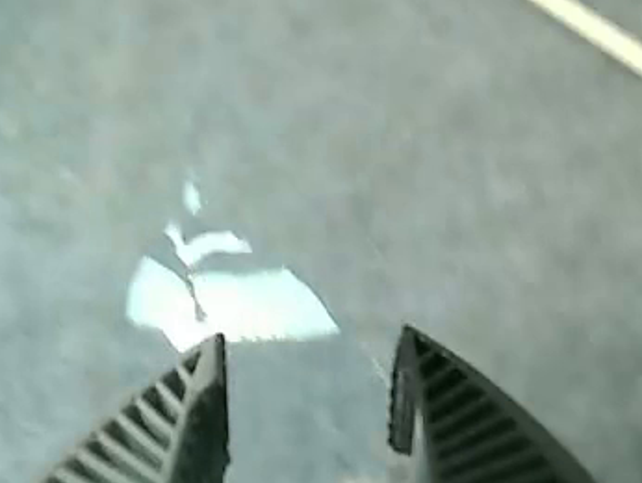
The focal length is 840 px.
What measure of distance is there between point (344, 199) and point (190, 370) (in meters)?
0.13

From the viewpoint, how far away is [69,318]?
26.7 centimetres

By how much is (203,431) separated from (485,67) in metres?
0.17

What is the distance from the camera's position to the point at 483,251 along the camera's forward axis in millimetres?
224

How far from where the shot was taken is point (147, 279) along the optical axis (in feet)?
0.86

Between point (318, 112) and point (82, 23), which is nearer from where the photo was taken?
point (318, 112)

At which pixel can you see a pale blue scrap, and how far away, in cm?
[232, 303], 24.6 cm

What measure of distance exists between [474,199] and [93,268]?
126 millimetres

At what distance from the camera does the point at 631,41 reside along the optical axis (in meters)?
0.23

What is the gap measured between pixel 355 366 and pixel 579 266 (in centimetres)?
6.3

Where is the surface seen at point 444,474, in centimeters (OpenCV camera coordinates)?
(1.4, 2.7, 9.8)

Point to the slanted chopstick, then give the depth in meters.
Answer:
(631, 56), 0.230 meters

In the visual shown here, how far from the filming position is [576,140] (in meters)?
0.23

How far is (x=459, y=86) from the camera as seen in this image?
0.819 feet

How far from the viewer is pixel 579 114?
231 millimetres

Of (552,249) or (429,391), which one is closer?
(429,391)

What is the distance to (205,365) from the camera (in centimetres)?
11.9

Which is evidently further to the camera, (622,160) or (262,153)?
(262,153)

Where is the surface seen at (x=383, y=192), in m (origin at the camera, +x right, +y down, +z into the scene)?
(0.018, -0.014, 0.244)
